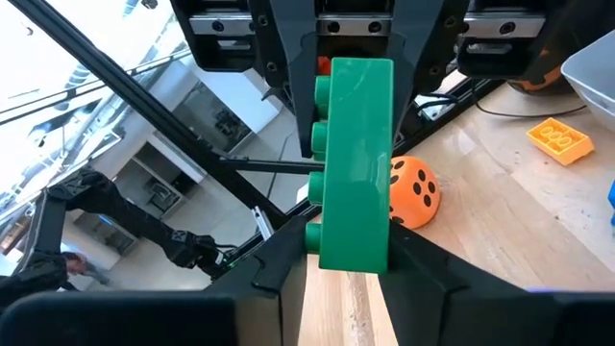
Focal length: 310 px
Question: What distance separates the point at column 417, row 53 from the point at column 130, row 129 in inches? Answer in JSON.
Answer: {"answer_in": 216.5}

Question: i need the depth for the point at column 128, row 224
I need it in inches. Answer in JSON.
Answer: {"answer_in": 29.1}

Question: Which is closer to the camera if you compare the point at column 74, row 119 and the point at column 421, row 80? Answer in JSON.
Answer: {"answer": "point at column 421, row 80"}

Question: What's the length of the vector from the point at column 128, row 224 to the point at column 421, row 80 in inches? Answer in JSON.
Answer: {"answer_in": 30.7}

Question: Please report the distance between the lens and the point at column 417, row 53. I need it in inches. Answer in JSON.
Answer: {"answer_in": 4.7}

